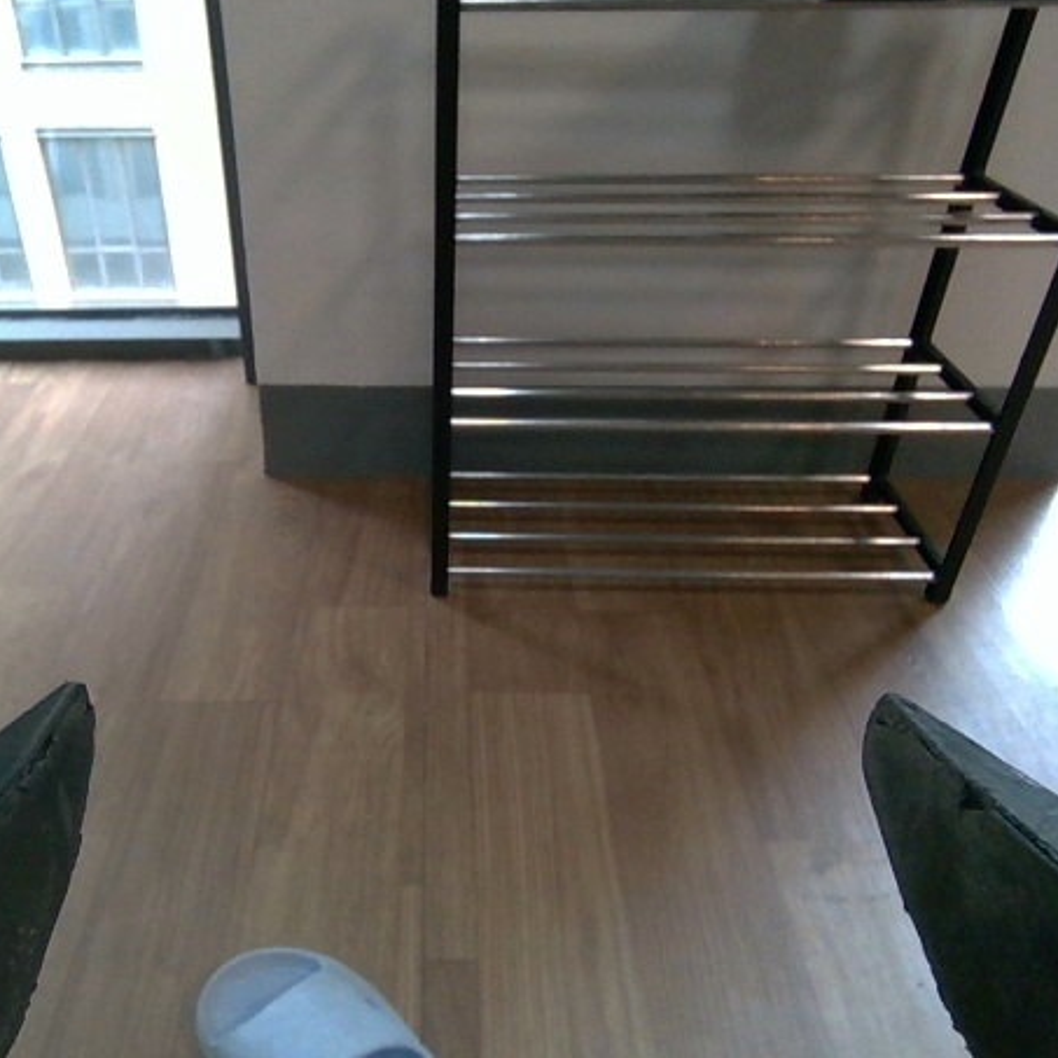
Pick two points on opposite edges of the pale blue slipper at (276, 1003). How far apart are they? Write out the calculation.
Physical size ≈ 12.0 cm
Opposite edges: (197, 1003), (386, 1003)
Size in the image = 386 − 197 = 189 px
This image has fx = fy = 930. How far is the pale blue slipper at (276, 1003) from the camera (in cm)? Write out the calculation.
Distance from the camera = focal length × physical size ÷ size in the image = 930 × 12.0 ÷ 189 = 59.0 cm
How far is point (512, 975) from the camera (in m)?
0.616
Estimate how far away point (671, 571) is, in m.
0.966
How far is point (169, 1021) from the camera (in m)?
0.591
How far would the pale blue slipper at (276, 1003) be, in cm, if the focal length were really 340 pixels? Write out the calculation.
Distance from the camera = focal length × physical size ÷ size in the image = 340 × 12.0 ÷ 189 = 21.6 cm
